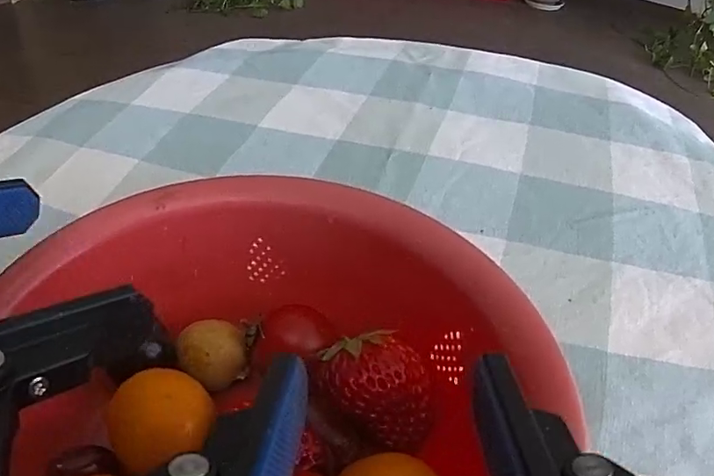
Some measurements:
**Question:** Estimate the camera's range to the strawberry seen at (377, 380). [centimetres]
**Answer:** ~16.1 cm

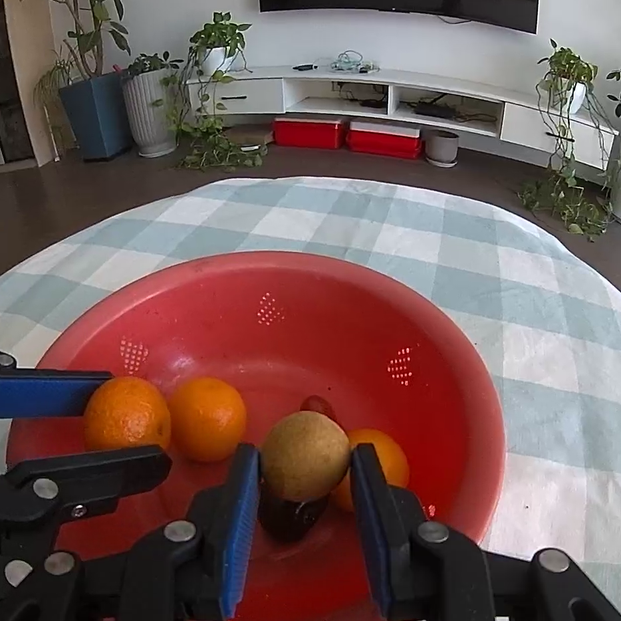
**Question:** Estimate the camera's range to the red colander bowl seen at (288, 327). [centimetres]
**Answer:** ~22.4 cm

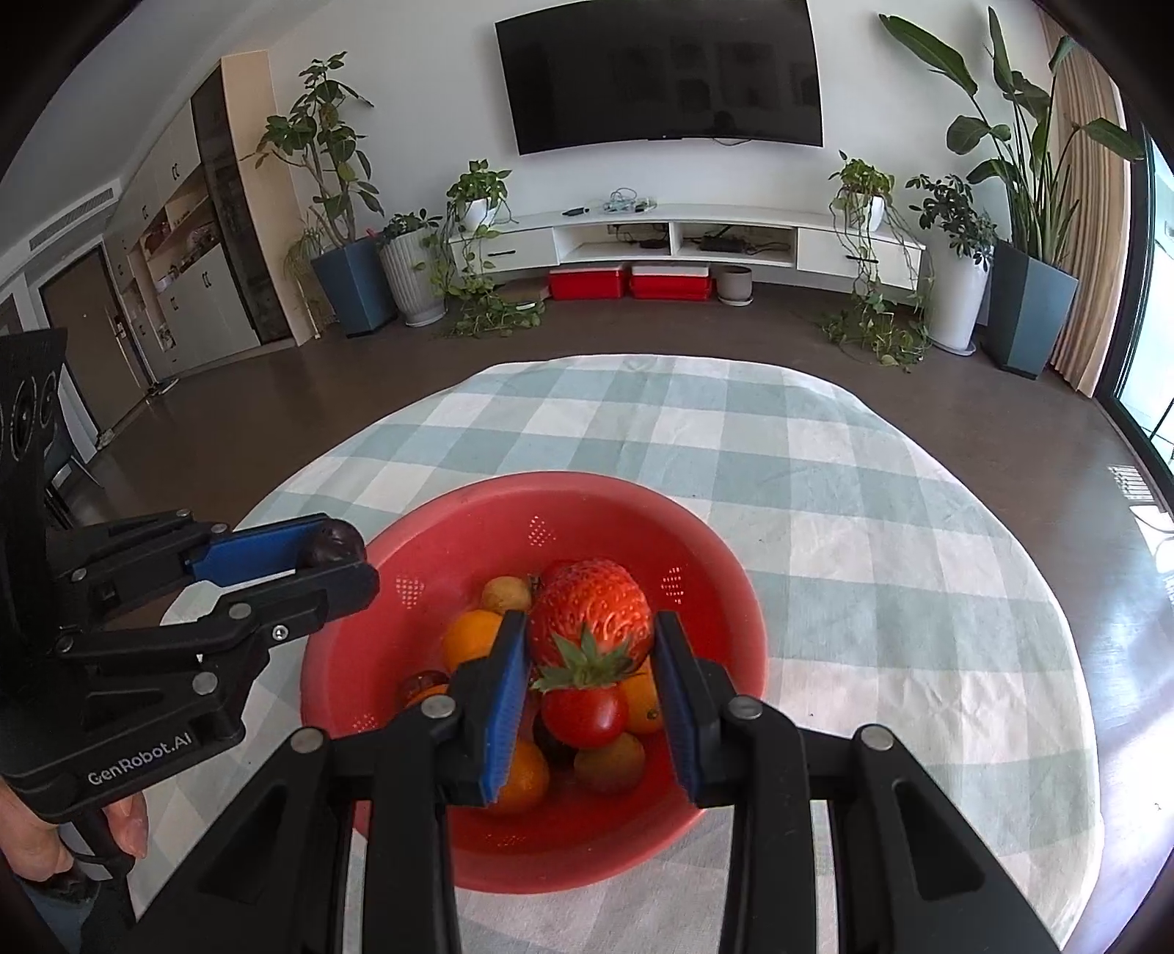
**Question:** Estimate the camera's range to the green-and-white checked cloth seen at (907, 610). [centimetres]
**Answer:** ~20.3 cm

